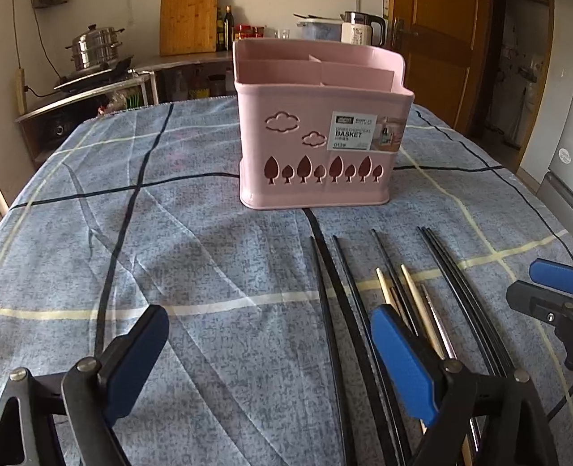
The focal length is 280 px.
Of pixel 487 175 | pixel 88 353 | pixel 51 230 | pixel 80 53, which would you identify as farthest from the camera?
pixel 80 53

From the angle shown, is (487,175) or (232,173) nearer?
(232,173)

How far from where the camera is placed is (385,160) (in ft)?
0.743

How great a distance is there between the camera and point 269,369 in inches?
5.35

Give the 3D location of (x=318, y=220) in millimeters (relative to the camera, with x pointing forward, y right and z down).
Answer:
(228, 27, -10)

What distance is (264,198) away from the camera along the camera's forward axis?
238mm

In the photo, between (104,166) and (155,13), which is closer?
(104,166)

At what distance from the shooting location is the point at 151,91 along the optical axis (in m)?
0.934

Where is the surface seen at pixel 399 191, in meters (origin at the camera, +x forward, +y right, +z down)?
(0.272, 0.120, -0.043)

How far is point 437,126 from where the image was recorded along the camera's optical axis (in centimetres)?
46.1

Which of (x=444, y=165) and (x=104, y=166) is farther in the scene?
(x=444, y=165)

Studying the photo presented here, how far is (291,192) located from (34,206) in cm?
30.2

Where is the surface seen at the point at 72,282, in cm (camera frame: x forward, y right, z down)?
(16.0, -16.2, 3.8)

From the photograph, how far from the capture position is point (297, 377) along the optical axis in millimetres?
134

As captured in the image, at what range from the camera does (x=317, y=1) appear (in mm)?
1133

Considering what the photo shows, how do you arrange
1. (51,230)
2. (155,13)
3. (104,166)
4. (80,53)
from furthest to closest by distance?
(155,13)
(80,53)
(104,166)
(51,230)

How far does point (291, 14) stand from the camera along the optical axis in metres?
1.167

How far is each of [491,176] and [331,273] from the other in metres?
0.324

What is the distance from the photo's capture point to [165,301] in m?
0.160

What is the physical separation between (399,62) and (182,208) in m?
0.238

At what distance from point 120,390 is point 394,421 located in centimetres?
13.1

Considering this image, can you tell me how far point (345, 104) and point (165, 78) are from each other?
130.5cm

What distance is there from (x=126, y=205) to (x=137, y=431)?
0.198 m
